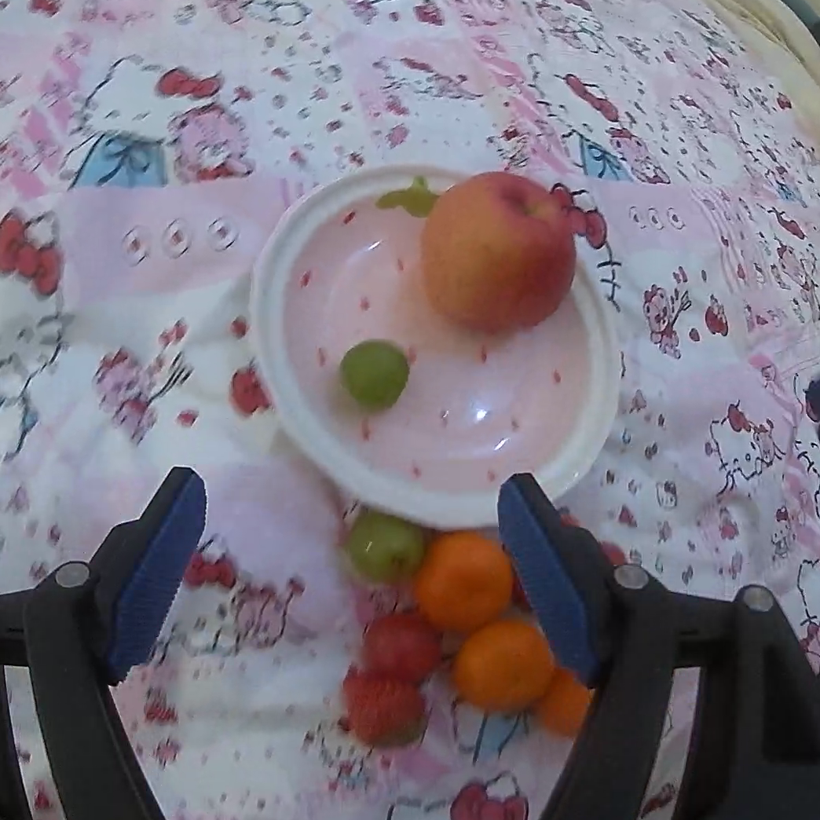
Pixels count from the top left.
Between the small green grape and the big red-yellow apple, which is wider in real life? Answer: big red-yellow apple
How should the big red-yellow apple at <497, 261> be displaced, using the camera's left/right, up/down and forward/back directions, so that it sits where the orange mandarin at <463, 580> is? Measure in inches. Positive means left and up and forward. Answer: [+0.8, -5.2, -1.2]
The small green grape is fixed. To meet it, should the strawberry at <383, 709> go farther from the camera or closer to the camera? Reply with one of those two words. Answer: farther
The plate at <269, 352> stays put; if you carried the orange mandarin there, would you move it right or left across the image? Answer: left
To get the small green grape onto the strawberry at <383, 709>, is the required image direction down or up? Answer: down
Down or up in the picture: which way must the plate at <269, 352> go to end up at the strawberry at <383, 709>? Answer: down
